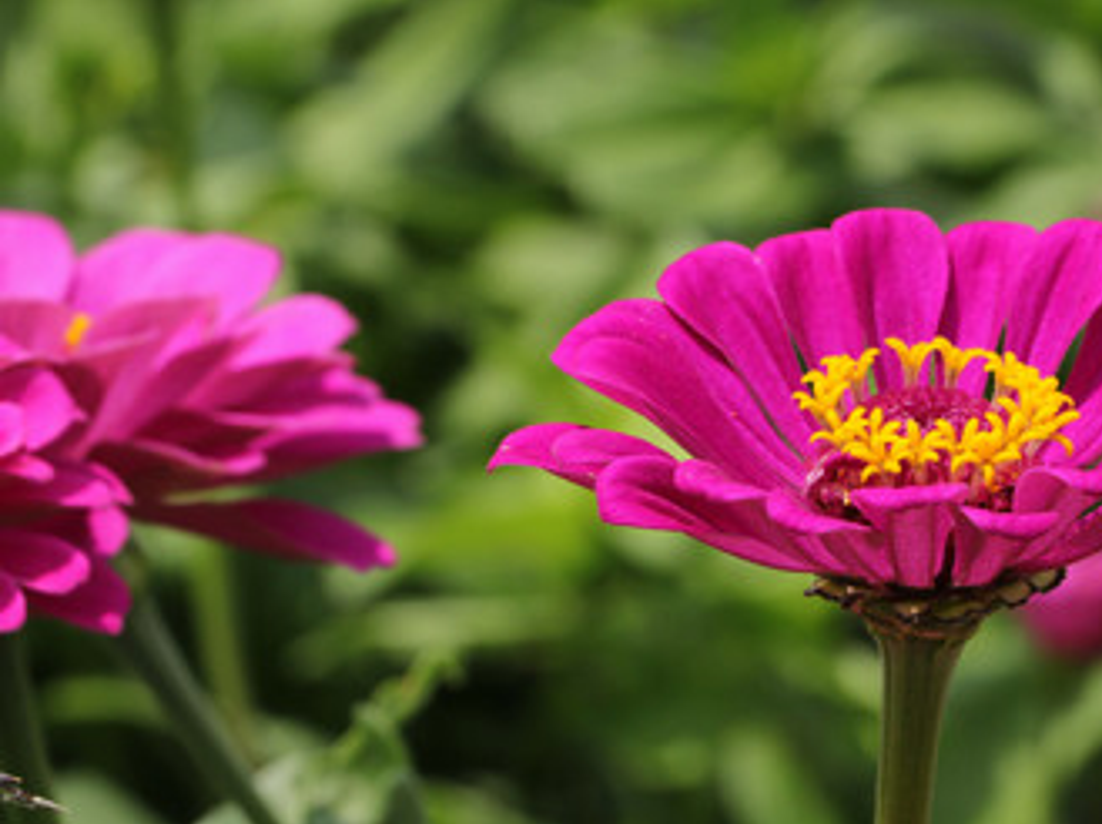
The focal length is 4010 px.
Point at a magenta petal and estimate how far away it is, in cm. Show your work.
Pixel: (276, 530)
Endpoints: (135, 507), (393, 554)
Size in pixels = √((393 - 135)² + (554 - 507)²) = 262 px
Real size ≈ 2.4 cm
Distance from the camera = focal length × real size / size in pixels = 4010 × 2.4 / 262 = 36.7 cm
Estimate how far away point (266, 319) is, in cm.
36.9
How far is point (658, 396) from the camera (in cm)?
31.5
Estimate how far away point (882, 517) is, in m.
0.304
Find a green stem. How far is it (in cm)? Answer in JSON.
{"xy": [199, 725], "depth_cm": 36.4}
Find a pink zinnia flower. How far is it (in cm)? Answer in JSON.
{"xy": [922, 400], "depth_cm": 33.4}
